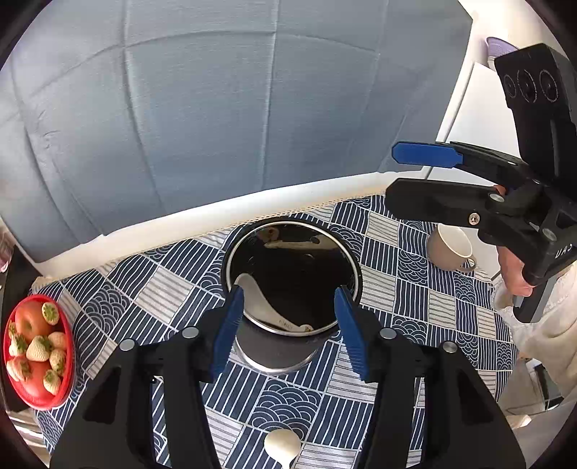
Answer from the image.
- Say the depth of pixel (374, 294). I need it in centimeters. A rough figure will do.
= 33
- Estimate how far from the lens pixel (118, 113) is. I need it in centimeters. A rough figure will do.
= 20
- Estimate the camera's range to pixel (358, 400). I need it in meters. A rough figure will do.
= 0.22
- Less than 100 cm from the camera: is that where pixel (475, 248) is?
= Yep
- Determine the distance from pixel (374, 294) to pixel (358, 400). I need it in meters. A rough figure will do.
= 0.17
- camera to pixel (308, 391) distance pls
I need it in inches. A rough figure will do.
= 9
